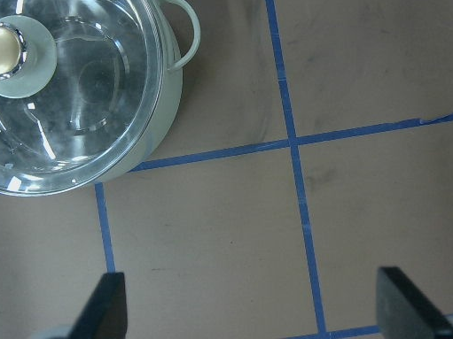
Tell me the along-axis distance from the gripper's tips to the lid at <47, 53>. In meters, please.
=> 0.188 m from the fingertips.
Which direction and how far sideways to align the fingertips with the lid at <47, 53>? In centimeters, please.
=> Approximately 15.3 cm left.
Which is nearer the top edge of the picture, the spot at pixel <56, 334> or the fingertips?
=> The fingertips are nearer the top of the picture than the spot at pixel <56, 334>.
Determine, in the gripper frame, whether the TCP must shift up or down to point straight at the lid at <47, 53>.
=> It's up in the gripper's frame.
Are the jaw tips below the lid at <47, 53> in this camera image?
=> Yes.
